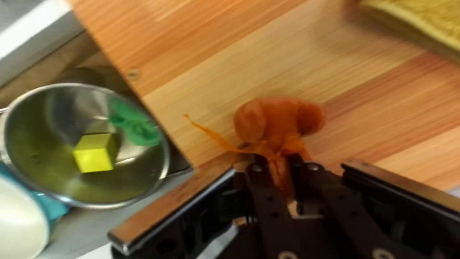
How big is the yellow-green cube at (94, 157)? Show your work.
Actual size: about 3.9 cm
Edge pixels: (93, 134), (96, 171)
Size in the image = sqrt((96 - 93)^2 + (171 - 134)^2) = 37 px
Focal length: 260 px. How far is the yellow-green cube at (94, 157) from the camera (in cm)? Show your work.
Distance = focal length * actual size / size in the image = 260 * 3.9 / 37 = 27.4 cm
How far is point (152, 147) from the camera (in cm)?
26.7
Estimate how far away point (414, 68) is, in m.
0.159
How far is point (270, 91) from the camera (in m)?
0.165
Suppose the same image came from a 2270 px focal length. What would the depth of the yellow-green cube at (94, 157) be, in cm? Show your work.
Distance = focal length * actual size / size in the image = 2270 * 3.9 / 37 = 239.3 cm
